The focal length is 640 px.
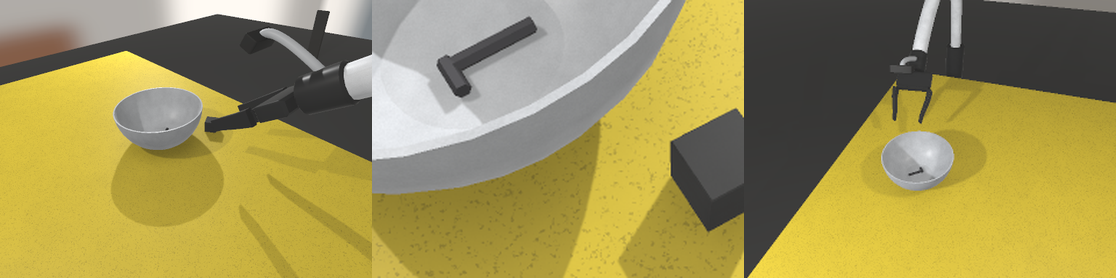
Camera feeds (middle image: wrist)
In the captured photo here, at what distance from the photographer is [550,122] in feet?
0.590

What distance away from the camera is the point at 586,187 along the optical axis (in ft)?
0.830

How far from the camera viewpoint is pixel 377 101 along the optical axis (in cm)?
28.3

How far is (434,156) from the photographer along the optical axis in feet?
0.571

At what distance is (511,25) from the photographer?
0.296 metres

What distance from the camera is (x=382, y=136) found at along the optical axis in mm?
270
